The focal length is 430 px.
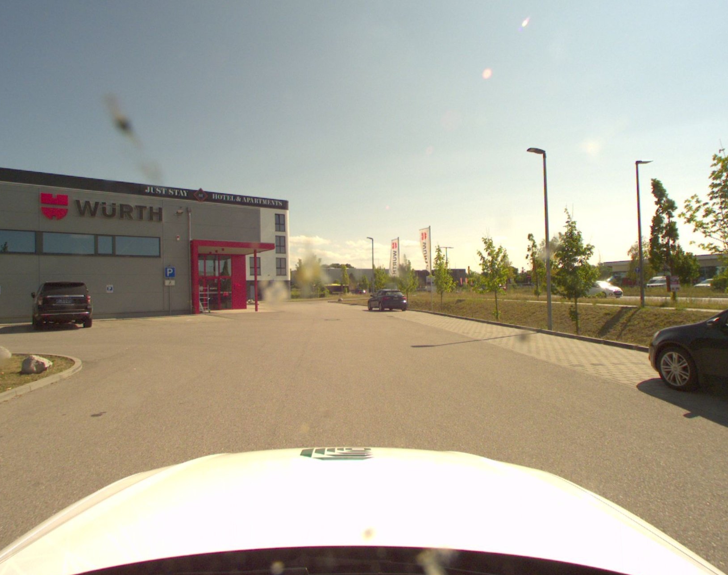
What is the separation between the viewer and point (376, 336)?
1328 centimetres

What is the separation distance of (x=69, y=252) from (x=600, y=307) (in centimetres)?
2811

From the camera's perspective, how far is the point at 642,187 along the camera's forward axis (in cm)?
2214

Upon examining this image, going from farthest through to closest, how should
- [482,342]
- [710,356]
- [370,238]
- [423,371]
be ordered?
[370,238] → [482,342] → [423,371] → [710,356]

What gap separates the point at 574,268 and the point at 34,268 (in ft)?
83.9

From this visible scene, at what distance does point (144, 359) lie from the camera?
9356 millimetres

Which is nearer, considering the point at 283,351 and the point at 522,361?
the point at 522,361

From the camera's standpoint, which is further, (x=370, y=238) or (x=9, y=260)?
(x=370, y=238)

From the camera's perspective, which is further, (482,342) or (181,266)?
(181,266)

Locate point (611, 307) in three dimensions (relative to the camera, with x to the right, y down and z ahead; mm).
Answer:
(12745, 1004, 23649)

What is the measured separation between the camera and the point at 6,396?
19.1 feet

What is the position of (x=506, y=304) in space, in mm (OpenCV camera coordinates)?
(10234, 1218, 32544)

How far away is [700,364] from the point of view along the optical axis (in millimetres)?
6112

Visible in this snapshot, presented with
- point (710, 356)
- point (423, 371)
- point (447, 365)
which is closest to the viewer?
point (710, 356)

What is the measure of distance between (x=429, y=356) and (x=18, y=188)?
71.9 feet

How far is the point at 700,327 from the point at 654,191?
24.2m

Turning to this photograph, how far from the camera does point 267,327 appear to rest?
16.9 meters

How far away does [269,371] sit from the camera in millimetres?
7748

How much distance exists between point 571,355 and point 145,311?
21.7m

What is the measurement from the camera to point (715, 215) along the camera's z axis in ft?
44.5

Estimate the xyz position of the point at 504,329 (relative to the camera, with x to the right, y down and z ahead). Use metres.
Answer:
(4.69, 1.41, 15.17)

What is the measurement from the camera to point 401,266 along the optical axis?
40618mm

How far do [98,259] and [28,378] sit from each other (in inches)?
686
